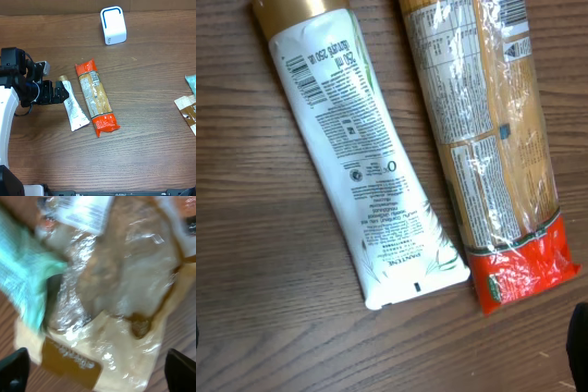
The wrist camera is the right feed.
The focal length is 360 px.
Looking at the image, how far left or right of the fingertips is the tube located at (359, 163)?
left: 10 mm
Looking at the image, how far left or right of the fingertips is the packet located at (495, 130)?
right: 77 mm
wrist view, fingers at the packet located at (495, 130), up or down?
up
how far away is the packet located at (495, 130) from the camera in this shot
229 mm
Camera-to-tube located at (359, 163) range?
205 mm
